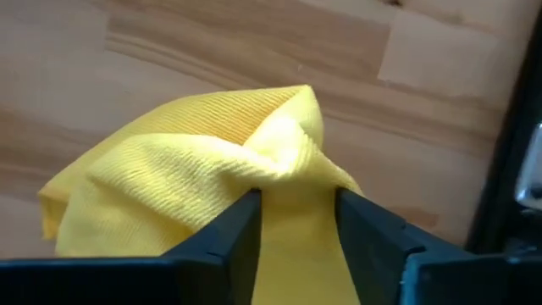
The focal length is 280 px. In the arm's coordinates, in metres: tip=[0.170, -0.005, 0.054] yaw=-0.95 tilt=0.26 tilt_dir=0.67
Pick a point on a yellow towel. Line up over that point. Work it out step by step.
Yellow towel: pixel (129, 182)
Spot straight below the gripper: (302, 199)
Gap right in the picture ≈ -0.077 m
Gap up in the picture ≈ 0.004 m
Picture right, in the arm's axes = (cos(yaw), sin(yaw)) = (cos(-0.95), sin(-0.95)) = (0.582, -0.813)
Picture up, in the arm's axes = (-sin(yaw), cos(yaw)) = (0.813, 0.582)
Move = gap right * picture right + gap up * picture up = -0.077 * (0.582, -0.813) + 0.004 * (0.813, 0.582) = (-0.042, 0.065) m
New position = tip + move = (0.170, -0.005) + (-0.042, 0.065) = (0.128, 0.060) m
Distance to move = sqrt((-0.042)^2 + 0.065^2) = 0.077 m
Lined up before moving (within 0.02 m)? 0.077 >= 0.02, so no
